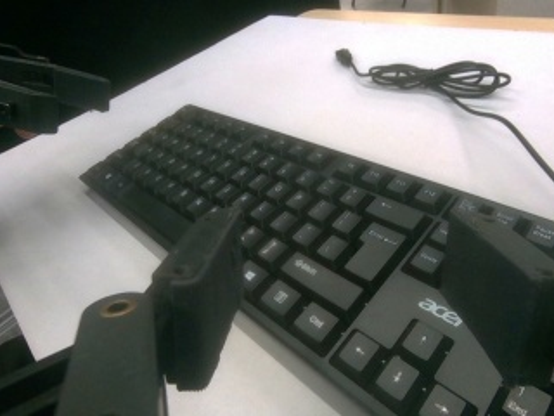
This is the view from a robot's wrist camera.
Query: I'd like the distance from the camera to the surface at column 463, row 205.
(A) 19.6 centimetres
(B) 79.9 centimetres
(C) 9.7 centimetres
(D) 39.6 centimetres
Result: A
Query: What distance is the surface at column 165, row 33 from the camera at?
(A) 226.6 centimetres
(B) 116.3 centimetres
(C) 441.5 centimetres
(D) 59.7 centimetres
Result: D
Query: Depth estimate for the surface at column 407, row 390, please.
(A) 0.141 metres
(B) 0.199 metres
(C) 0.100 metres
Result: A
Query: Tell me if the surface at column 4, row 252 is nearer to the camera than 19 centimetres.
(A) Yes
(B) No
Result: B
